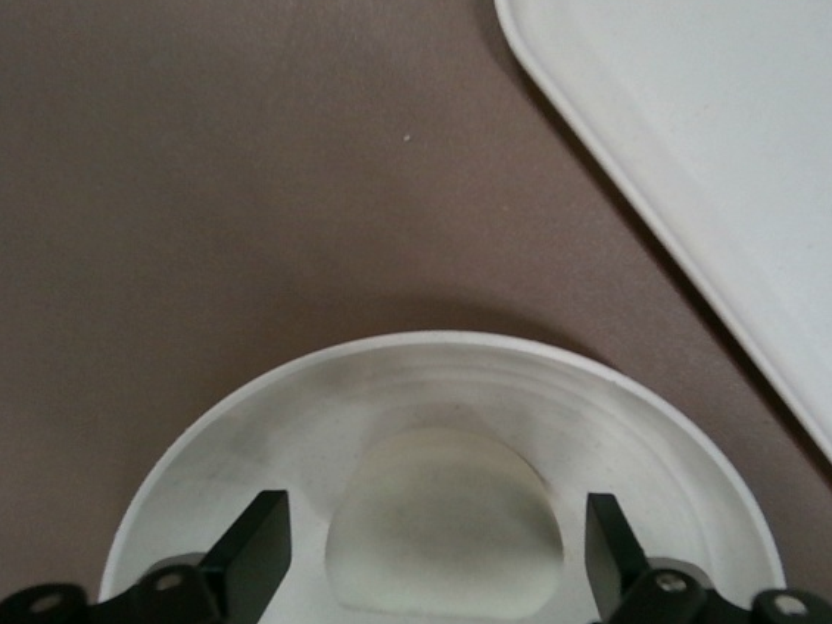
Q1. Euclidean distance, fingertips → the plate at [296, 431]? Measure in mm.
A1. about 51 mm

